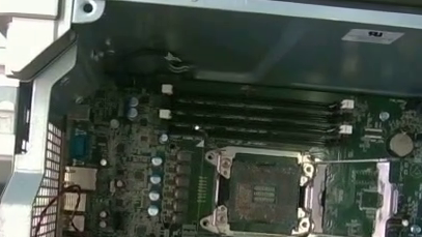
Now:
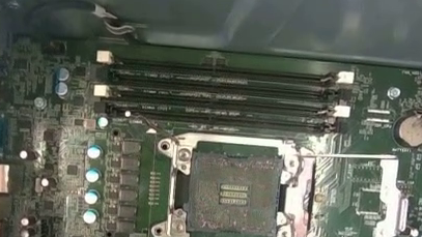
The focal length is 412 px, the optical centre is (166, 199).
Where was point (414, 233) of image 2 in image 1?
[405, 223]
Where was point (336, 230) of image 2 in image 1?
[344, 222]
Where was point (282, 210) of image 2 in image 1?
[302, 206]
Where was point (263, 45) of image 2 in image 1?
[285, 80]
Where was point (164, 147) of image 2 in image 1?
[209, 157]
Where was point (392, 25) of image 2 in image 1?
[380, 66]
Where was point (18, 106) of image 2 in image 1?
[97, 125]
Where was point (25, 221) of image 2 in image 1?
[103, 214]
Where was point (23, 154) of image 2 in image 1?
[103, 162]
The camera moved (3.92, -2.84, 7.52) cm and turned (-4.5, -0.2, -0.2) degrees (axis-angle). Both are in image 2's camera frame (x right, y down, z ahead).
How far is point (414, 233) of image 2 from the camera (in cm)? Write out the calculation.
Same point in image 1: (405, 223)
Lens distortion: small
Without the rotation = (405, 223) rotated by (4.5, 0.2, 0.2) degrees = (407, 191)
Parallax in y = 191 - 233 = -42 px
Pixels from centre = 191 - 199 = -8 px
Depth = (focal length * move down - pixels from centre * move ahead) / parallax = (412 * (-2.84) - (-8) * 7.52) / (-42) = (-1170.08 - (-60.16)) / (-42) = -1109.92 / (-42) = 26.4 cm
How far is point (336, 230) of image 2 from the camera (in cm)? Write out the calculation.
Same point in image 1: (344, 222)
Lens distortion: small
Without the rotation = (344, 222) rotated by (4.5, 0.2, 0.2) degrees = (345, 190)
Parallax in y = 190 - 230 = -40 px
Pixels from centre = 190 - 199 = -9 px
Depth = (focal length * move down - pixels from centre * move ahead) / parallax = (412 * (-2.84) - (-9) * 7.52) / (-40) = (-1170.08 - (-67.68)) / (-40) = -1102.4 / (-40) = 27.6 cm
